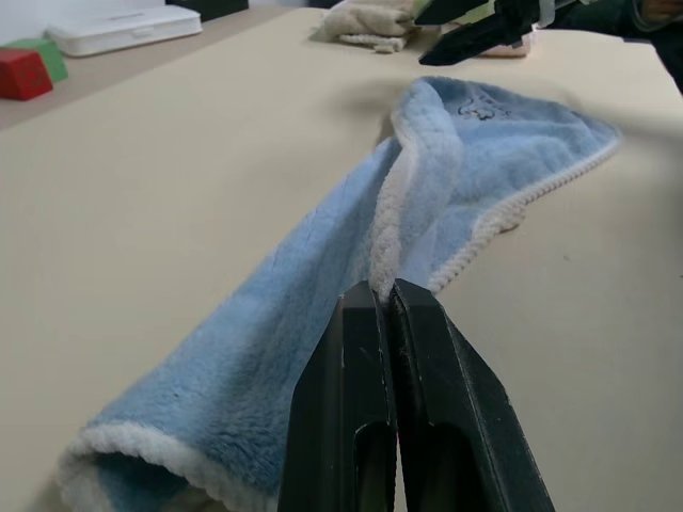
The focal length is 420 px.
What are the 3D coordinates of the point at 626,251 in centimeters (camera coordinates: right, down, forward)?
(16.6, -0.4, 24.3)

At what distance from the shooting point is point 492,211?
0.836 feet

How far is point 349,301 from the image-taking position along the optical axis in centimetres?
8.0

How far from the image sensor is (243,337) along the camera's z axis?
152 millimetres

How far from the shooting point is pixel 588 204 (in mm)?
281

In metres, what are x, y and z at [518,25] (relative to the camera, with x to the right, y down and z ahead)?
(0.144, -0.191, 0.341)

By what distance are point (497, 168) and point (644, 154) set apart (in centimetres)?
15.0

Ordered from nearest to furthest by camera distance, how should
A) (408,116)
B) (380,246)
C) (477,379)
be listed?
1. (477,379)
2. (380,246)
3. (408,116)

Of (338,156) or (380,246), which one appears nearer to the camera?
(380,246)

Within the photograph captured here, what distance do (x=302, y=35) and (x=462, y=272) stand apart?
0.56 metres

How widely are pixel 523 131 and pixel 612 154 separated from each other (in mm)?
72

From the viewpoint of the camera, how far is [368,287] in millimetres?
87

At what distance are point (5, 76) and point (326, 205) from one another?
1.311 ft

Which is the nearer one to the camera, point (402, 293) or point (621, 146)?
point (402, 293)

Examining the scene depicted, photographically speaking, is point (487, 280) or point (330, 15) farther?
point (330, 15)

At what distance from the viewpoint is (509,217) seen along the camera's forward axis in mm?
259

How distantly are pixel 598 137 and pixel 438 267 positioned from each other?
244mm

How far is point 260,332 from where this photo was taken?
0.16 metres

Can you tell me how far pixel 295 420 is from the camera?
0.06 metres

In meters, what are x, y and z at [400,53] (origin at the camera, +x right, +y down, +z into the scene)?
(0.079, -0.275, 0.562)

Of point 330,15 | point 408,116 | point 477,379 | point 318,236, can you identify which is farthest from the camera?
point 330,15

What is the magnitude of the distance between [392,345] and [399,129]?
0.786 feet

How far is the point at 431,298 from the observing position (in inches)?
3.19
